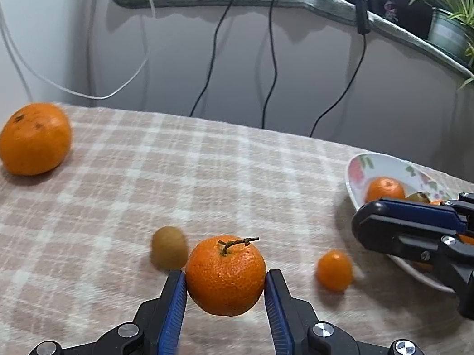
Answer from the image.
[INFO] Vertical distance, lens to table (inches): 5.9
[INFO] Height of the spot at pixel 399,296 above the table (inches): 0.0
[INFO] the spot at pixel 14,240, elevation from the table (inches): 0.0
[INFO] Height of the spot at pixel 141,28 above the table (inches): 3.0
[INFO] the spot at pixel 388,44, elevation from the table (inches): 5.8
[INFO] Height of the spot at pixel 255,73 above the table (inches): 0.7
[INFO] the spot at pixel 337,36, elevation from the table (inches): 4.9
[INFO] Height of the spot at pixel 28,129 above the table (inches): 1.8
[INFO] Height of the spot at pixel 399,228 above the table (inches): 3.1
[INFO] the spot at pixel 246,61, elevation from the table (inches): 1.4
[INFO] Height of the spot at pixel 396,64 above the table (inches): 4.6
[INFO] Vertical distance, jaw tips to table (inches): 1.4
